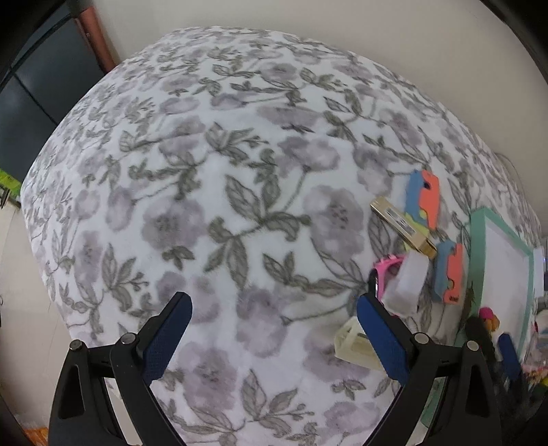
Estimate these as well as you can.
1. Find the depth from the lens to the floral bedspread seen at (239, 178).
20.9 cm
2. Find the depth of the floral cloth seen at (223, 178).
20.9 cm
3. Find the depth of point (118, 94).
27.4 cm
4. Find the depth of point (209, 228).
19.5 cm
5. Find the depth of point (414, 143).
22.6 cm
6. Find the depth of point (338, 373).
16.0 cm
